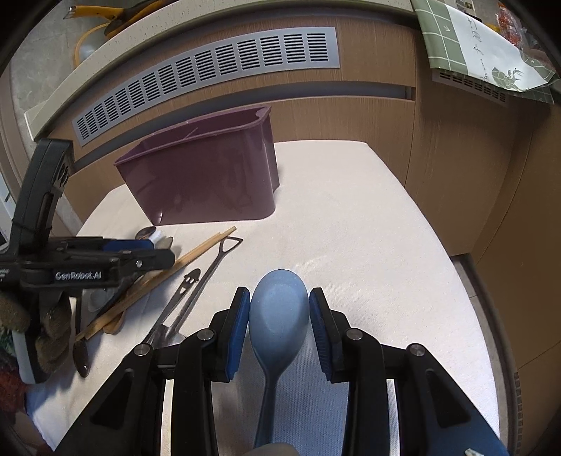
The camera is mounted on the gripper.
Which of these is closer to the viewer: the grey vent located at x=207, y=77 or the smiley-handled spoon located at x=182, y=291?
the smiley-handled spoon
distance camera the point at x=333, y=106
12.5 inches
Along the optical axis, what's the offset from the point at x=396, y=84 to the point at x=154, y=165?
-3.3 inches
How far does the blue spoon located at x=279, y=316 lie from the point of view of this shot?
4.1 inches
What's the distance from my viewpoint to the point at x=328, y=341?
2.9 inches
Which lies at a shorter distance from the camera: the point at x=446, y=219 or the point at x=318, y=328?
the point at x=318, y=328
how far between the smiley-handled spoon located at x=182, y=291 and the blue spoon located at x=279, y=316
4.5 inches
